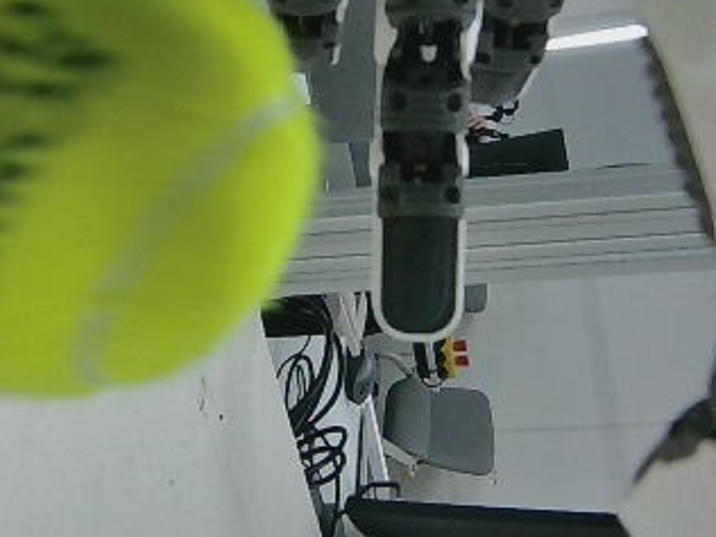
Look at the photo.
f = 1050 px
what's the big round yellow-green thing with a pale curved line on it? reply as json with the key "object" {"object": "tennis ball"}
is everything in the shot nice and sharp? no, the image is fairly soft and the big thing up close on the left is blurry.
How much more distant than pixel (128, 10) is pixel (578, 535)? 744 millimetres
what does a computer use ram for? short-term working memory
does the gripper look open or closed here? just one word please open
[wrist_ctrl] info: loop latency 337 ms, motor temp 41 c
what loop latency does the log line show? 337 ms
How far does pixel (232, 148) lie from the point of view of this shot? 125 millimetres
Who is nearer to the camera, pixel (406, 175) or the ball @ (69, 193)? The ball @ (69, 193)
